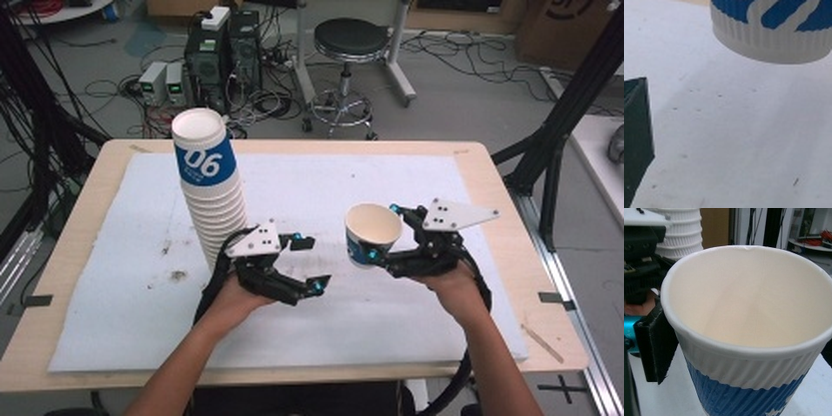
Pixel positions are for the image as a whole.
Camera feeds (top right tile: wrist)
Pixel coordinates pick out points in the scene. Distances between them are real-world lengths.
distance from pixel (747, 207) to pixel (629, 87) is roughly 14.7 cm
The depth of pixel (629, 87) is 9.5 cm.
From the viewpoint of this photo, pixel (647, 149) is 10.0 cm away.
